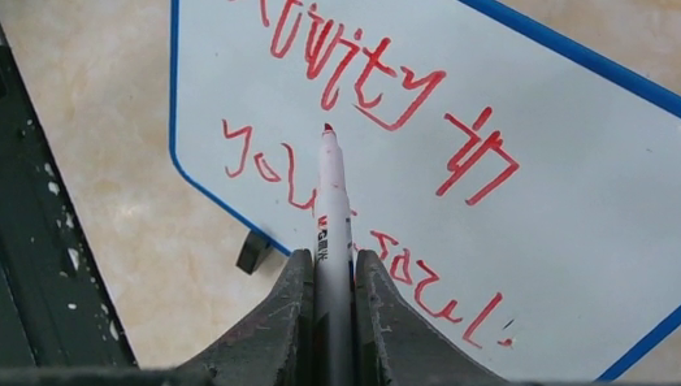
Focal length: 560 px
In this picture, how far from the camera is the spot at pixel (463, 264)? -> Along the camera's viewing axis, the spot at pixel (463, 264) is 28.7 cm out.
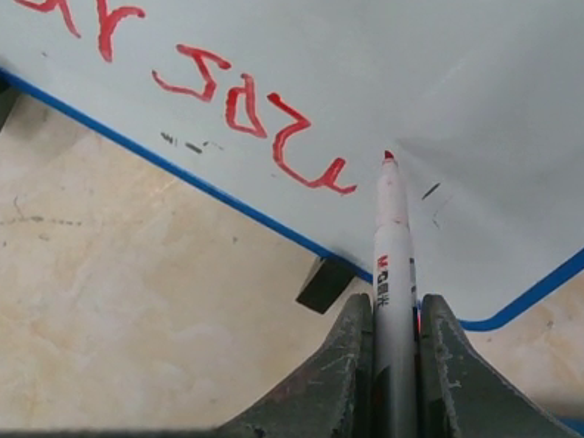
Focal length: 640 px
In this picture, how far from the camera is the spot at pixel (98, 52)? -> Along the camera's viewing axis, the spot at pixel (98, 52) is 22.2 cm out.
